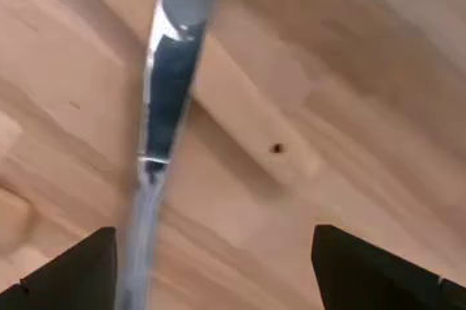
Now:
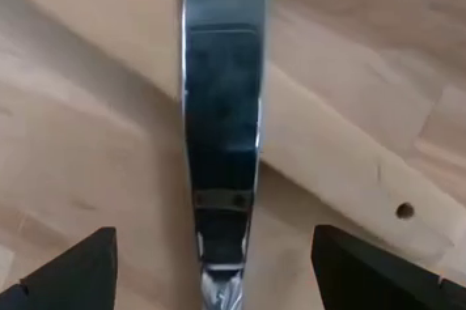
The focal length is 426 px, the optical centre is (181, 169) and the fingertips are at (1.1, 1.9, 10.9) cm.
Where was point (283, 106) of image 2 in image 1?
[213, 66]
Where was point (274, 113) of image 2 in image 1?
[206, 70]
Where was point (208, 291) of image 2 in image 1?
[142, 178]
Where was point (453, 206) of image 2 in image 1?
[309, 151]
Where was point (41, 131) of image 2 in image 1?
[55, 47]
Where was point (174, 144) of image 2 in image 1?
[137, 76]
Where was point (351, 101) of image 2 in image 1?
[260, 72]
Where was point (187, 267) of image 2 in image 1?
[130, 160]
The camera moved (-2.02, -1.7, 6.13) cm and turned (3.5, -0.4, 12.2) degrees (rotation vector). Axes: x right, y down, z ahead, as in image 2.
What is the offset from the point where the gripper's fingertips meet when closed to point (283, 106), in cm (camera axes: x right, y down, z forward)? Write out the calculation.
In image 1: (213, 66)
Lens distortion: small
With the camera's turn undone = (213, 66) rotated by (-3.5, 0.4, -12.2) degrees = (196, 88)
Disparity in x = 196 − 283 = -87 px
Pixels from centre = 196 − 181 = 15 px
Depth = (focal length × move right − pixels from centre × move ahead) ÷ disparity = (426 × (-2.02) − 15 × 6.13) ÷ (-87) = (-860.52 − 91.95) ÷ (-87) = -952.47 ÷ (-87) = 10.9 cm
Right of the camera = (x − centre x) × depth ÷ focal length = (283 − 181) × 10.9 ÷ 426 = 2.6 cm
Down from the camera = (y − centre y) × depth ÷ focal length = (106 − 169) × 10.9 ÷ 426 = -1.6 cm
From the fingertips = (right, down, depth) − fingertips = (2.6, -1.6, 10.9) − (1.1, 1.9, 10.9) = (1.5, -3.5, 0.0) cm
Between the fingers? no
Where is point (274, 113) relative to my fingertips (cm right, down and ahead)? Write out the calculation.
In image 1: (206, 70)
Lens distortion: small
With the camera's turn undone = (206, 70) rotated by (-3.5, 0.4, -12.2) degrees = (190, 94)
Disparity in x = 190 − 274 = -84 px
Pixels from centre = 190 − 181 = 9 px
Depth = (focal length × move right − pixels from centre × move ahead) ÷ disparity = (426 × (-2.02) − 9 × 6.13) ÷ (-84) = (-860.52 − 55.17) ÷ (-84) = -915.69 ÷ (-84) = 10.9 cm
Right of the camera = (x − centre x) × depth ÷ focal length = (274 − 181) × 10.9 ÷ 426 = 2.4 cm
Down from the camera = (y − centre y) × depth ÷ focal length = (113 − 169) × 10.9 ÷ 426 = -1.4 cm
From the fingertips = (right, down, depth) − fingertips = (2.4, -1.4, 10.9) − (1.1, 1.9, 10.9) = (1.3, -3.3, 0.0) cm
Between the fingers? no
